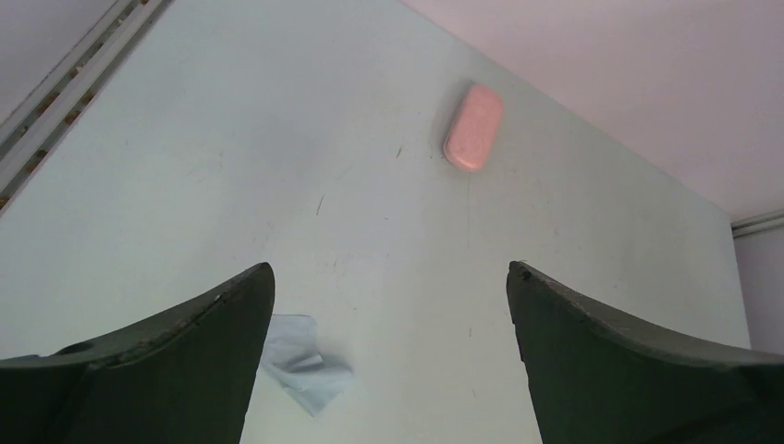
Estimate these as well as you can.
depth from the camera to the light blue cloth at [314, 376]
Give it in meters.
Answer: It's roughly 0.394 m from the lens.
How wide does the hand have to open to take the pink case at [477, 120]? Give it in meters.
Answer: The pink case at [477, 120]: about 0.064 m.
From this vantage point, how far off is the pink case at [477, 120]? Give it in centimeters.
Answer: 56.6 cm.
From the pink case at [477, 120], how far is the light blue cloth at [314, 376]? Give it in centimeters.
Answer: It's about 39.8 cm.
